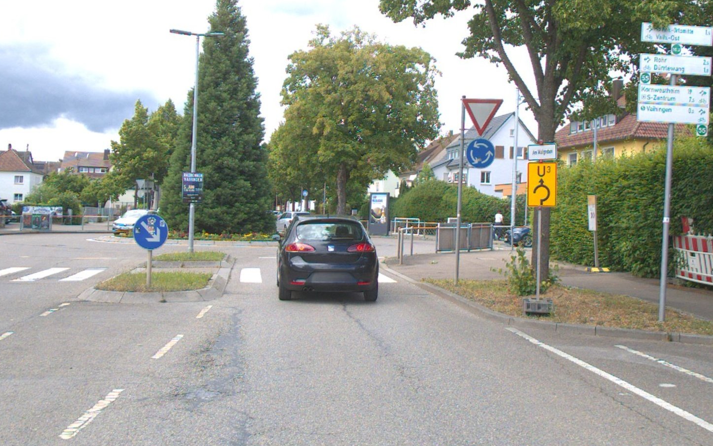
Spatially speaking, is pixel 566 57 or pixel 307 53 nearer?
pixel 566 57

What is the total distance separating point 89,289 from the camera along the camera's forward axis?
1487 cm

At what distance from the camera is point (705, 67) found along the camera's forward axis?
11203 mm

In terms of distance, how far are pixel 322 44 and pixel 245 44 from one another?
71.3 feet

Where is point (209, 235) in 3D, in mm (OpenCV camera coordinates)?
(-6433, 521, 34626)

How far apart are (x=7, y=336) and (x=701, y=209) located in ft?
41.0

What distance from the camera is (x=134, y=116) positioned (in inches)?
2474

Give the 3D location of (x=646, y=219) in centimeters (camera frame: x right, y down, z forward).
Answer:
(631, -8, 1749)

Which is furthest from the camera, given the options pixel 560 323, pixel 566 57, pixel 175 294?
pixel 566 57

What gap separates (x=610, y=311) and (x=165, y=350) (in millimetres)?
6831

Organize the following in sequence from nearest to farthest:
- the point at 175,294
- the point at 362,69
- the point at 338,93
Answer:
the point at 175,294
the point at 362,69
the point at 338,93

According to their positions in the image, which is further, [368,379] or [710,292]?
[710,292]

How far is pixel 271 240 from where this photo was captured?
3459cm

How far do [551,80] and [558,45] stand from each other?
582mm

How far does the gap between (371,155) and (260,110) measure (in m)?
19.8

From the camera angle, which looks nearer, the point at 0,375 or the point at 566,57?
the point at 0,375

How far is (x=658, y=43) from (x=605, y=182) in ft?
26.9

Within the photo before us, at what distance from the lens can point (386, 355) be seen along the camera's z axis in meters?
8.56

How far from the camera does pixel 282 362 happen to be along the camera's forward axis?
8128 millimetres

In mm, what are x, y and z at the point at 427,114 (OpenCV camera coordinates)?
(5475, -7965, 61377)

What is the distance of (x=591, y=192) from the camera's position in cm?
2097

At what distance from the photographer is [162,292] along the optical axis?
42.9 feet

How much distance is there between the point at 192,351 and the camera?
8695mm
